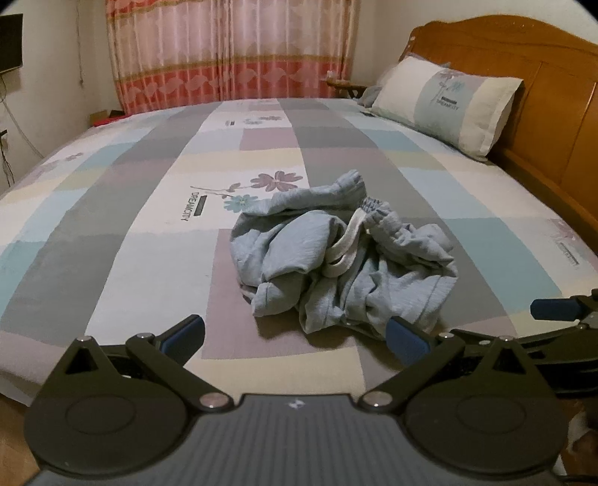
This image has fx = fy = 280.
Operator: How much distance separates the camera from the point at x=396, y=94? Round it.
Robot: 101 centimeters
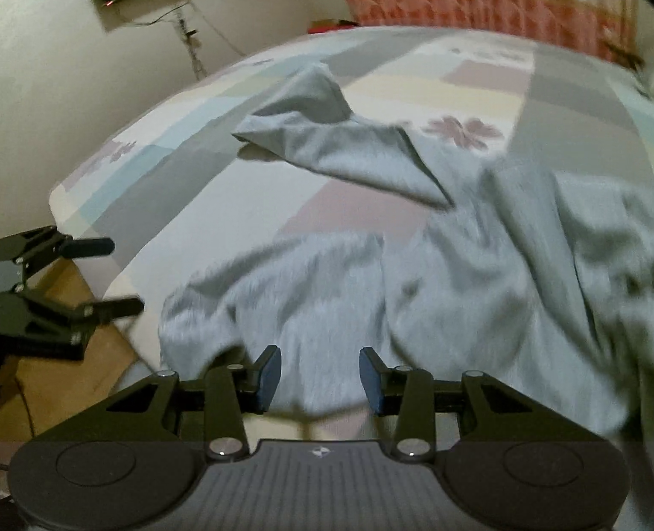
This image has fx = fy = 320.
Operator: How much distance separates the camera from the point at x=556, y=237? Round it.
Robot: 19 centimeters
